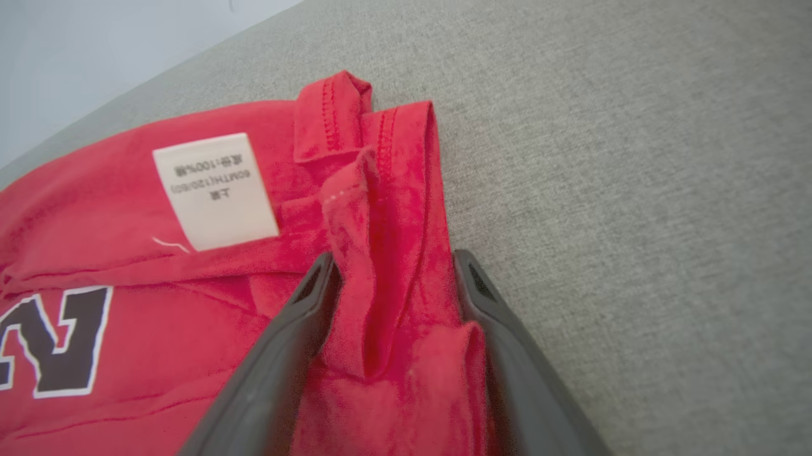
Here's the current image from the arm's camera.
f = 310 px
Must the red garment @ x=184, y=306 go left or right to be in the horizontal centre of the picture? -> right
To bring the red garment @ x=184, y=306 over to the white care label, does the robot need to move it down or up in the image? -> up
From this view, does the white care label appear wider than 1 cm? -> yes
